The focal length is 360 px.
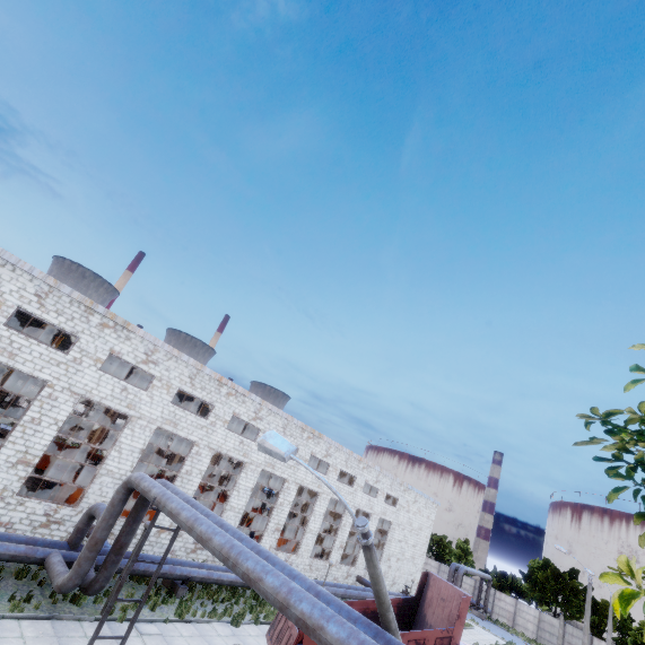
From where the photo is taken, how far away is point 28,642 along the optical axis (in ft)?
35.4

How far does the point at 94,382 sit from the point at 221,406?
313 inches

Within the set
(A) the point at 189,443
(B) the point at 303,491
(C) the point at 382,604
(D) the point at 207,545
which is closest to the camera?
(C) the point at 382,604

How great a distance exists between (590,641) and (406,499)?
30.8 meters

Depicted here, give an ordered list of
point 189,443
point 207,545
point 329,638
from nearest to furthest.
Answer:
point 329,638 → point 207,545 → point 189,443

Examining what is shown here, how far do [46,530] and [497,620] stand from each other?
59.3m

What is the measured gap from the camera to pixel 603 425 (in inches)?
88.6

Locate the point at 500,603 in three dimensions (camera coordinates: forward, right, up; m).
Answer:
(51.09, 25.88, -41.09)

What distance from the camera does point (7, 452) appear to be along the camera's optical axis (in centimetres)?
1650

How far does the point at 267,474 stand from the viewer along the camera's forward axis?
49.0m

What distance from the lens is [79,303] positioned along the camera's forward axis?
18.7 metres

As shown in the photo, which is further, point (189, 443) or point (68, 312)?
point (189, 443)

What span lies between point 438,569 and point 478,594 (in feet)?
31.4

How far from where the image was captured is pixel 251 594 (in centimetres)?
2151

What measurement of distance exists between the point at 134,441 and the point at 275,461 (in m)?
10.9

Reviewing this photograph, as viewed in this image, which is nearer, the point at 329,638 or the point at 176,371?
the point at 329,638

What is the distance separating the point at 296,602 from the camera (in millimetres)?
7100

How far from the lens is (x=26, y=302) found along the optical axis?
1718cm

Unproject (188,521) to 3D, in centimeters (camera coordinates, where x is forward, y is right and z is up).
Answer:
(1024, -389, -579)

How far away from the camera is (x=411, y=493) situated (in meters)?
42.5

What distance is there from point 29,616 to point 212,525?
828 centimetres

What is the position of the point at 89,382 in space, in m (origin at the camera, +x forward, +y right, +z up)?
(18.94, -12.27, -3.25)

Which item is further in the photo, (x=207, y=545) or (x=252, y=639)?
(x=252, y=639)
